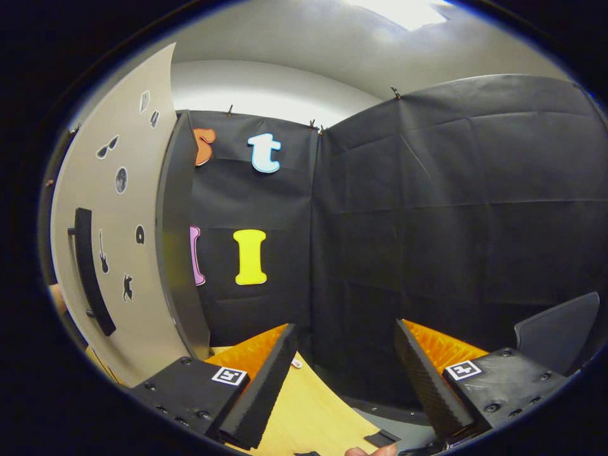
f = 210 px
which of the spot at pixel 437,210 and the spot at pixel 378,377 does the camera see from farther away The farther one is the spot at pixel 378,377.
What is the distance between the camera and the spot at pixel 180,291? The spot at pixel 180,291 sits about 44.0 cm away.
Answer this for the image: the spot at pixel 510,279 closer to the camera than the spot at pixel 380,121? yes
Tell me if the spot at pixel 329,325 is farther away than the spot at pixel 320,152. no
